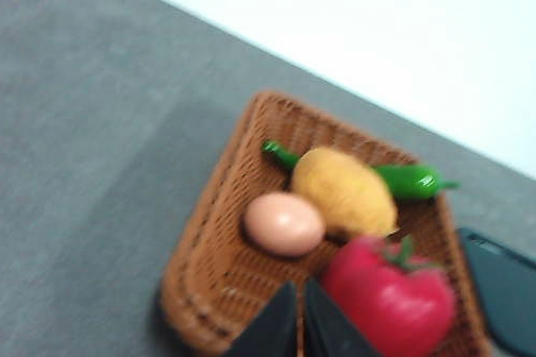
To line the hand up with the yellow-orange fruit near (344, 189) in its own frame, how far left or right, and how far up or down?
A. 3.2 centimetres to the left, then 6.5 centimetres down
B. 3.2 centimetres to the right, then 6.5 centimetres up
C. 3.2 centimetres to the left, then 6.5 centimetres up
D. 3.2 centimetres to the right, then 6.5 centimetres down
D
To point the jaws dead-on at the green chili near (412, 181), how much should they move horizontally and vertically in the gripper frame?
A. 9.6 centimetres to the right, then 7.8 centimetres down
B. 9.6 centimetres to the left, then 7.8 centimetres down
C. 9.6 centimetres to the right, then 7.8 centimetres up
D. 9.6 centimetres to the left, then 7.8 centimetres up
A
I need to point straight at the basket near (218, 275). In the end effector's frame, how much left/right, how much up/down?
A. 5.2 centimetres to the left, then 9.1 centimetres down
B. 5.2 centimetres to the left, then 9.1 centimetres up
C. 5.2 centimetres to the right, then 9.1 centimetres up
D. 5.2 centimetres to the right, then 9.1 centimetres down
A
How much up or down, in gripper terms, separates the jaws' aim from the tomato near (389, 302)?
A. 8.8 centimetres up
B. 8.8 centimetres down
B
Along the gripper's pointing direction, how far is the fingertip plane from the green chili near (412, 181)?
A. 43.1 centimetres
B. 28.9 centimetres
B
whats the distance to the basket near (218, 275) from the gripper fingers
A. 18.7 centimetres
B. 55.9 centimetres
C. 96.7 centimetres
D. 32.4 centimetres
A
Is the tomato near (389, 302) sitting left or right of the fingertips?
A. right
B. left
A
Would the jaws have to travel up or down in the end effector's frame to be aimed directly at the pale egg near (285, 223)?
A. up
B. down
B
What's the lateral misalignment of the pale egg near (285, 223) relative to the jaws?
1.1 centimetres to the left.
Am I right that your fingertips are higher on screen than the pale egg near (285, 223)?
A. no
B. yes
A
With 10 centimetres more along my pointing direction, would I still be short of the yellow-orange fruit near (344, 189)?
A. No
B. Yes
B
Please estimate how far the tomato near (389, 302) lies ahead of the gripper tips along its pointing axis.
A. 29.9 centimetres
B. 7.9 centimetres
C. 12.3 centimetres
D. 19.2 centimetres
C
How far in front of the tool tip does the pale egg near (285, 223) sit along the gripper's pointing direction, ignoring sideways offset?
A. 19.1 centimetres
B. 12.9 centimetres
A
